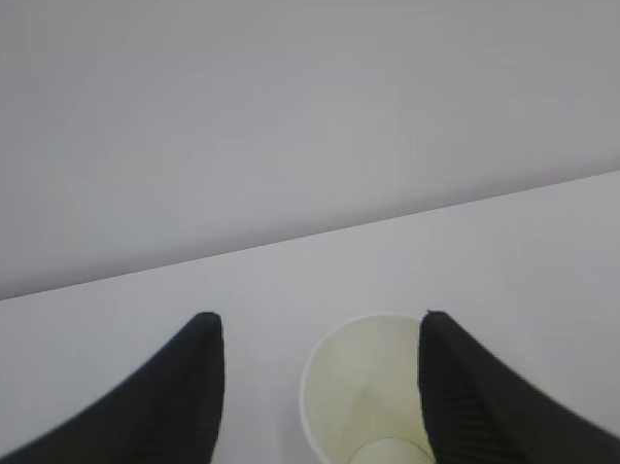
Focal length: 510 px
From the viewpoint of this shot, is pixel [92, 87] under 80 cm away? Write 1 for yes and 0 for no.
1
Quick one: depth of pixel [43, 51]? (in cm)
It's about 32.4 cm away.
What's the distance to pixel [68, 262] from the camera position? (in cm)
I'd say 46.5 cm.
